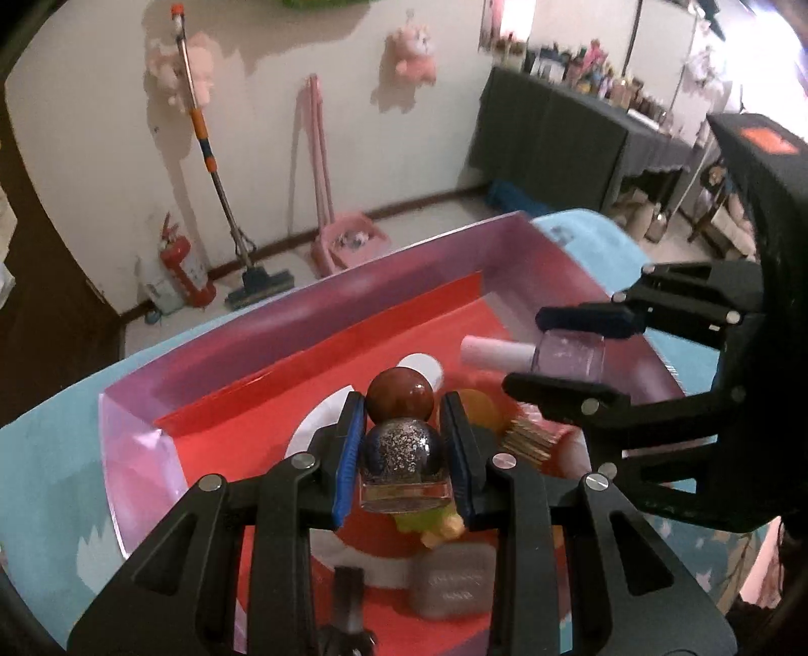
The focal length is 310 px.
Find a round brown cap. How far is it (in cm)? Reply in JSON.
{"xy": [400, 396], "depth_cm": 10.6}
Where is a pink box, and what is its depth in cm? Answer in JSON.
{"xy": [313, 303], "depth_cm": 17.2}
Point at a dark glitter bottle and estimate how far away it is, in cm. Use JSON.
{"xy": [404, 465], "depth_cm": 8.8}
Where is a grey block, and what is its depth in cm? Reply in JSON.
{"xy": [452, 581], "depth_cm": 12.0}
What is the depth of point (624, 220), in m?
1.562
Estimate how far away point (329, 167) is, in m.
1.083
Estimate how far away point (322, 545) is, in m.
0.144
